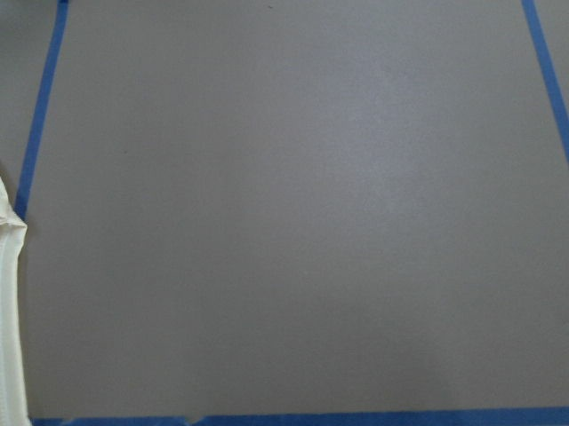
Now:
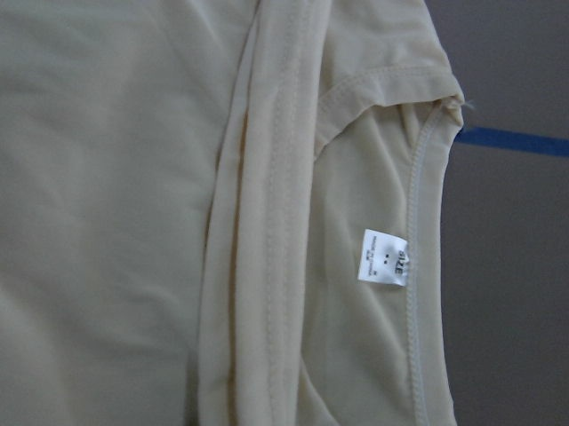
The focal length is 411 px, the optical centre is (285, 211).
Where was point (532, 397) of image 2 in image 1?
out of view
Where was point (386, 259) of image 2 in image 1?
out of view
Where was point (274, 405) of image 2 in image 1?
out of view
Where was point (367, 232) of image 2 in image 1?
out of view
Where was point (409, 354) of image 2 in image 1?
out of view
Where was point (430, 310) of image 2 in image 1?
out of view
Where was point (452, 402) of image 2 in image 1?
out of view
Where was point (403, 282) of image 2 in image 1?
out of view
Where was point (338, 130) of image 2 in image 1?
out of view
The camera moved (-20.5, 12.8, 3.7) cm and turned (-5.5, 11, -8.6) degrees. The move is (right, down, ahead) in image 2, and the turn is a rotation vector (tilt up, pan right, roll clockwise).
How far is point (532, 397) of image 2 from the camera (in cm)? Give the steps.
Match in image 1: out of view, so can't triangulate
Depth ≈ 17.3 cm
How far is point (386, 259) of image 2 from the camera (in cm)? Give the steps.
Match in image 1: out of view, so can't triangulate
Depth ≈ 17.2 cm
